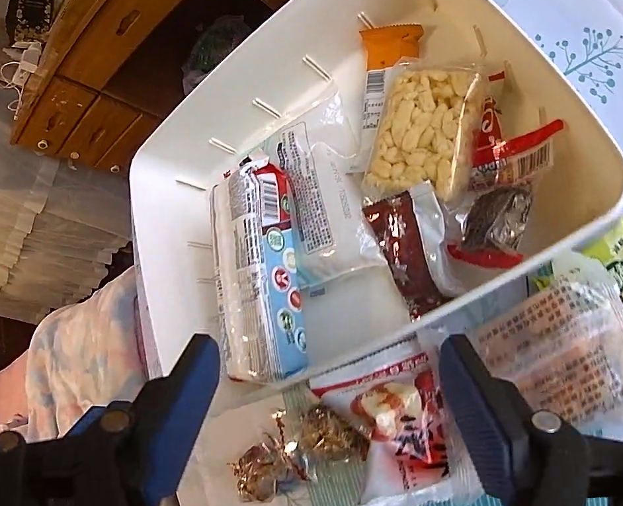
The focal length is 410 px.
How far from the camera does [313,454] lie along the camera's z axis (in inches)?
10.80

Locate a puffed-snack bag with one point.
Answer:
(424,128)

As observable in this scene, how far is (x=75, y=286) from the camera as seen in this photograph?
5.782 feet

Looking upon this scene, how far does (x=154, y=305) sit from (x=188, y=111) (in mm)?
167

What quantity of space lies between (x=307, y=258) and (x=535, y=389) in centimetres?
17.7

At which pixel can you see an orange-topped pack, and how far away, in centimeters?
(389, 42), 28.4 centimeters

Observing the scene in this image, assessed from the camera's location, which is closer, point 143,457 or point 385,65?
point 143,457

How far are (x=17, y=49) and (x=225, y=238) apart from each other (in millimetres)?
1320

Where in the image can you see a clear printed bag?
(565, 358)

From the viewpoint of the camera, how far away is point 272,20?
0.884 feet

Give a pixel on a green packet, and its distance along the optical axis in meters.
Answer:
[622,260], 0.179 meters

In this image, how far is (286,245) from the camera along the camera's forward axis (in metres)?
0.287

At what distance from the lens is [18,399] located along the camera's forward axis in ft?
3.866

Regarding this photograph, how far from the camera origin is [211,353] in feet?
0.379

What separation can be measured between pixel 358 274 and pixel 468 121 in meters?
0.131

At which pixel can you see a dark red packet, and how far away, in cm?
[404,252], 24.7 cm

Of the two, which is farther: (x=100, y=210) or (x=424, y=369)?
(x=100, y=210)

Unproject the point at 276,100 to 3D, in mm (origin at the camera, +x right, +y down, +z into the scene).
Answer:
(-32, -138, 349)

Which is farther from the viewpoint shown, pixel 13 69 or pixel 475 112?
pixel 13 69

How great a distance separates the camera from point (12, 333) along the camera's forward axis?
93.99 inches

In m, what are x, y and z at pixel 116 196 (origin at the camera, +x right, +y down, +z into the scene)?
(-0.752, -0.208, 1.421)

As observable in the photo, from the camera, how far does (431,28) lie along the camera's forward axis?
11.18 inches

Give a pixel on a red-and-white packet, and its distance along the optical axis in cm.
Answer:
(404, 429), 21.2 cm
